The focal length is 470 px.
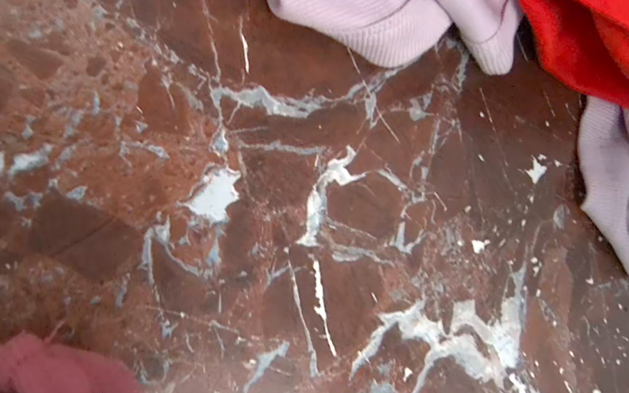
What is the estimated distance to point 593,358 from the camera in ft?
0.81

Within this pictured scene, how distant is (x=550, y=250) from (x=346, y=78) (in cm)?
12.3

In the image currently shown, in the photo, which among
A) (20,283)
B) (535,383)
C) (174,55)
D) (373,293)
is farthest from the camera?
(535,383)

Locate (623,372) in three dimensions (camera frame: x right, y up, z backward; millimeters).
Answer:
(139, -76, -255)

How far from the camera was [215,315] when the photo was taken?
0.513 ft

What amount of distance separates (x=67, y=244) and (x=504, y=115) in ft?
0.64

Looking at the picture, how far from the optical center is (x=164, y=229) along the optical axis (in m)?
0.15

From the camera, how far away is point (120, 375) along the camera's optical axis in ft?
0.42

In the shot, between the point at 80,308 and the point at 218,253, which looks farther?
the point at 218,253

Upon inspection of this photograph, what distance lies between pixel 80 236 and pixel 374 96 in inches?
4.97

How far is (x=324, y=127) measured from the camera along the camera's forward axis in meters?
0.19

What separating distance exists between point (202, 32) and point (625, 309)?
235 mm

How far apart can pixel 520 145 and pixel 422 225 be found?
6.8cm

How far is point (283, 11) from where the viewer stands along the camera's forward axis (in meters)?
0.17

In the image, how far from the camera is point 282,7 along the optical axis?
169 mm

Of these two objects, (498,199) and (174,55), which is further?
(498,199)

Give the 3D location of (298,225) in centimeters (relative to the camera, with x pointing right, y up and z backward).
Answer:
(-0.7, -1.0, -17.6)

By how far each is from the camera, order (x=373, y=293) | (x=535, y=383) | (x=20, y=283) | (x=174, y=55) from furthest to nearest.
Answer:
(x=535, y=383) > (x=373, y=293) > (x=174, y=55) > (x=20, y=283)

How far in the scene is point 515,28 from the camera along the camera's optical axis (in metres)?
0.23

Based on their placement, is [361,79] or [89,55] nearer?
[89,55]

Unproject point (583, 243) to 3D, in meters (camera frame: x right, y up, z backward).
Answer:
(0.122, -0.020, -0.252)

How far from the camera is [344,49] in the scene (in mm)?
196

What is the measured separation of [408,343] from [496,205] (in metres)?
0.07
